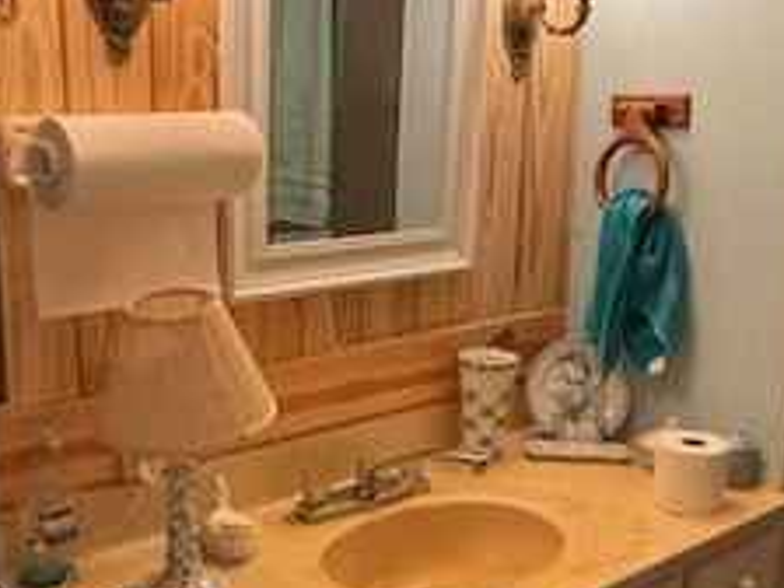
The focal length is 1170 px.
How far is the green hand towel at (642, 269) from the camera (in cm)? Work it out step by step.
Edge pixels: (639, 186), (610, 372)
Physical size ≈ 35.1 cm
Apparent size = √((639 − 610)² + (372 − 186)²) = 188 px
Depth = focal length × physical size ÷ apparent size = 1170 × 35.1 ÷ 188 = 218.4 cm
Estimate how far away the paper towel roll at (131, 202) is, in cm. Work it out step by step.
Edge pixels: (3, 165), (263, 165)
Physical size ≈ 35.1 cm
Apparent size = 263 − 3 = 260 px
Depth = focal length × physical size ÷ apparent size = 1170 × 35.1 ÷ 260 = 157.9 cm
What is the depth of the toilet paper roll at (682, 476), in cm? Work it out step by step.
Edge pixels: (687, 428), (687, 517)
Physical size ≈ 14.7 cm
Apparent size = 517 − 428 = 89 px
Depth = focal length × physical size ÷ apparent size = 1170 × 14.7 ÷ 89 = 193.2 cm
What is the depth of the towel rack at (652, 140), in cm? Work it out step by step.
Edge pixels: (628, 94), (601, 207)
Physical size ≈ 21.5 cm
Apparent size = √((628 − 601)² + (207 − 94)²) = 116 px
Depth = focal length × physical size ÷ apparent size = 1170 × 21.5 ÷ 116 = 216.9 cm
